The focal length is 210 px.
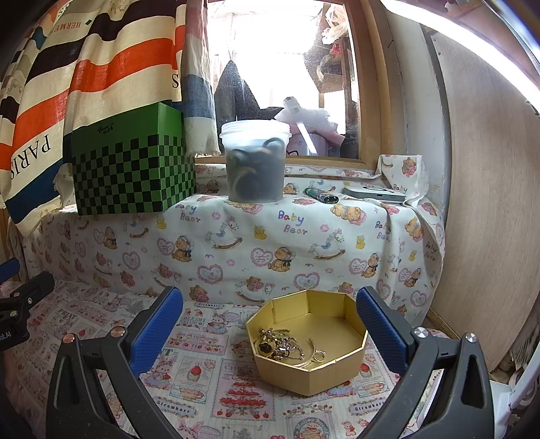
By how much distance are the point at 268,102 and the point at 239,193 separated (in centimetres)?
59.5

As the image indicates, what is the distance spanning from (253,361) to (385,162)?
378 millimetres

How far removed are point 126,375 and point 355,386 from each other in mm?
193

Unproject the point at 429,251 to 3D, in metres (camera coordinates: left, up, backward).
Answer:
(-0.260, -0.038, -0.264)

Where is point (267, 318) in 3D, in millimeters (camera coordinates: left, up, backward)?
(3, -106, -228)

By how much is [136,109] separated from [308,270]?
1.001 ft

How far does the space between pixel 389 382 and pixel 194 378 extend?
196 mm

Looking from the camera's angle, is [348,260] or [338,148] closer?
[348,260]

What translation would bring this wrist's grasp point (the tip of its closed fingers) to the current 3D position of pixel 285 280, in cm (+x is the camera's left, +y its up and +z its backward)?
(-1.9, -3.5, -14.6)

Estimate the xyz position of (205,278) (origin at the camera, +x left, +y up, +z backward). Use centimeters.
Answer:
(9.0, -7.0, -27.0)

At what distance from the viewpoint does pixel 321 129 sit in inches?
15.98

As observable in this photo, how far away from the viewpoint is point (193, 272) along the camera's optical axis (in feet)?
0.876

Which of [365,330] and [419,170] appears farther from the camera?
[419,170]

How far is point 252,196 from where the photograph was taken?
260 millimetres

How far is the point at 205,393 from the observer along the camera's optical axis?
0.138 meters

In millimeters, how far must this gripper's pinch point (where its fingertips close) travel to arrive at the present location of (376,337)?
72

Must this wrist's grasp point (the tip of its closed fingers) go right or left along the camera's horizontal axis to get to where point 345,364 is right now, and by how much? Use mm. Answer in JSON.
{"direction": "right", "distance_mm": 60}

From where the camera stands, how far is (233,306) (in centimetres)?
27.4

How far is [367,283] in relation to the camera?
274 mm

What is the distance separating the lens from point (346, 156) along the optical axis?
43.4cm

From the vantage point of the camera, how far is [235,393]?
142 millimetres

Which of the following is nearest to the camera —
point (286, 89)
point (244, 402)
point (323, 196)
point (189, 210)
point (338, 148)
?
point (244, 402)

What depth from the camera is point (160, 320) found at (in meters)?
0.081

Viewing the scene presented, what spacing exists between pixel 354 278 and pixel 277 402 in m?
0.195

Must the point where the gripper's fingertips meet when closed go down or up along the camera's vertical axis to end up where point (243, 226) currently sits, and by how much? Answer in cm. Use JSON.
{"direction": "up", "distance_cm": 3.9}

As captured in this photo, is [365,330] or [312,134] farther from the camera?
[312,134]

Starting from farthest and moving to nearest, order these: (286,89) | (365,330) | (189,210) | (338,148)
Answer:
1. (286,89)
2. (338,148)
3. (189,210)
4. (365,330)
